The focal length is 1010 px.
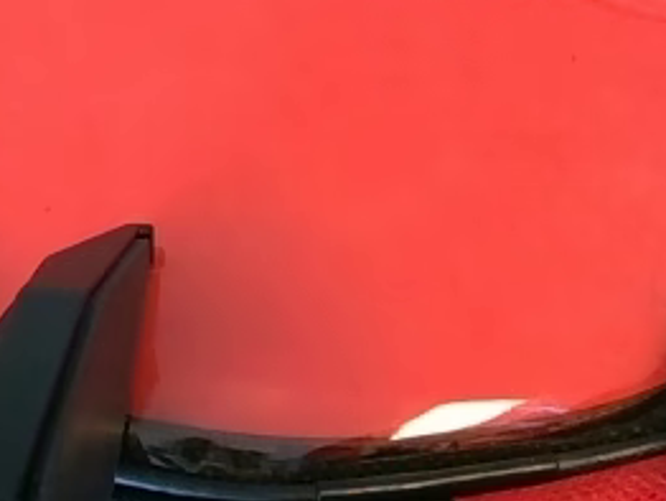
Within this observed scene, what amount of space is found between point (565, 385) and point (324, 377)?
3.0 cm

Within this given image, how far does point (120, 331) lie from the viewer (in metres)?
0.11

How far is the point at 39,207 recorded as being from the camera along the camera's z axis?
0.13 meters

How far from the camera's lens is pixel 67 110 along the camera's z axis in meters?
0.14

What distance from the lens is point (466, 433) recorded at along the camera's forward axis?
0.392 feet

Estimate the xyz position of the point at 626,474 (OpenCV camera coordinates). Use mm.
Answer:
(34, 26, 117)

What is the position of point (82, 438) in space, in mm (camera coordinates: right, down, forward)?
(-23, 17, 93)

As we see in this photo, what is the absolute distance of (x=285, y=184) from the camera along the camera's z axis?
0.438ft

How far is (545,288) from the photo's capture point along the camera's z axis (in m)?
0.13

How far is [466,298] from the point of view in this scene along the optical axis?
0.13 metres

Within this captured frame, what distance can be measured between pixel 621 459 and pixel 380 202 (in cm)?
4.4

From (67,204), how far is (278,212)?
0.090 feet

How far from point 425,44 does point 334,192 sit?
28 mm

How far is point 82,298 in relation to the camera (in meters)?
0.10

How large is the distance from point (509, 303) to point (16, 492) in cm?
7.0

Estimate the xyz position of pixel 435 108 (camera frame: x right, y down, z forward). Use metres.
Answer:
(0.014, -0.020, 0.141)

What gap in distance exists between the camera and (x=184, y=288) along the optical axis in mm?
126
